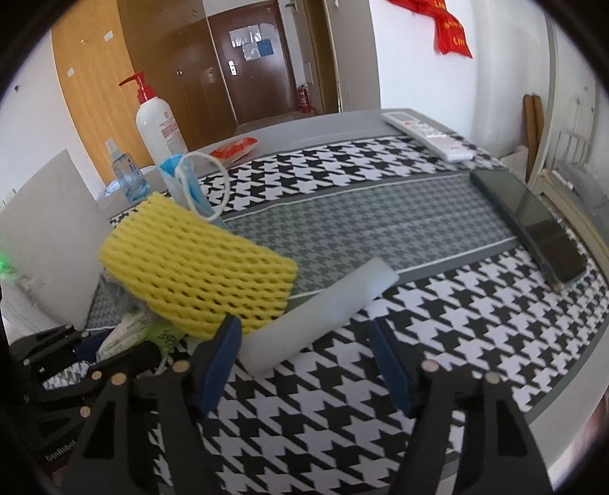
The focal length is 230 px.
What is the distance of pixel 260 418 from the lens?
0.339 feet

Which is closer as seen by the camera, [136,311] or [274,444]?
[274,444]

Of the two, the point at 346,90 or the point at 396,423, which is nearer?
the point at 396,423

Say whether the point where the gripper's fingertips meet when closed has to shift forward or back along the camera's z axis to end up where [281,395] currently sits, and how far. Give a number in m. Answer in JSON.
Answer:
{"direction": "back", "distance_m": 0.018}

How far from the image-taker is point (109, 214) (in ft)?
1.083

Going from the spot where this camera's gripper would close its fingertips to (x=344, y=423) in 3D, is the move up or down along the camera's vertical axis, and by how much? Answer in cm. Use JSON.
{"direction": "down", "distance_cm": 4.7}

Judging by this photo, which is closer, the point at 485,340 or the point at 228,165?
the point at 485,340

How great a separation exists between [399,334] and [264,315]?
80 millimetres

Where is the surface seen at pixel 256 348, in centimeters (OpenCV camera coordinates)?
(-2.5, 4.7, 11.4)

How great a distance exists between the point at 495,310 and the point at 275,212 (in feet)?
0.650

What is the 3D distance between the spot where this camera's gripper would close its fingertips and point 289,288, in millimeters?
31

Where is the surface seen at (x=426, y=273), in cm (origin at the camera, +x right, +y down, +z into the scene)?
(8.3, 1.0, 14.5)

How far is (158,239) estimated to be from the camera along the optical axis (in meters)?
0.117

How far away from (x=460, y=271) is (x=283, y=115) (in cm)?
375.6

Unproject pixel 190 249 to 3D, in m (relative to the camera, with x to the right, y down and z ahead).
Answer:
(-0.068, -0.006, 0.127)

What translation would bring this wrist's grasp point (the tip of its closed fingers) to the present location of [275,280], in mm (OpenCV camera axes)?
(-20, -23, 19)

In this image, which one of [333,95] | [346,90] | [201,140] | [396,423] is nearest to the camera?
[396,423]

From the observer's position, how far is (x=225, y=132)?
2.437m

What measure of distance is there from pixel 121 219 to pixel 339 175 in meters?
0.352

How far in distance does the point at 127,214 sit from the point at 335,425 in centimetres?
40.6

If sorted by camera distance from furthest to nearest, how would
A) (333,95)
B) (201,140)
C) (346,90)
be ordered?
(333,95) > (201,140) > (346,90)

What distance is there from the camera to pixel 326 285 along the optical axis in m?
0.153

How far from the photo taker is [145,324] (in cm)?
12.0

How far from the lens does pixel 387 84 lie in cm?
91.3

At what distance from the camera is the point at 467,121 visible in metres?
1.054

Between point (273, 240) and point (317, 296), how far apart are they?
7.3cm

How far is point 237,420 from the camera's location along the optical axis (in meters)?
0.103
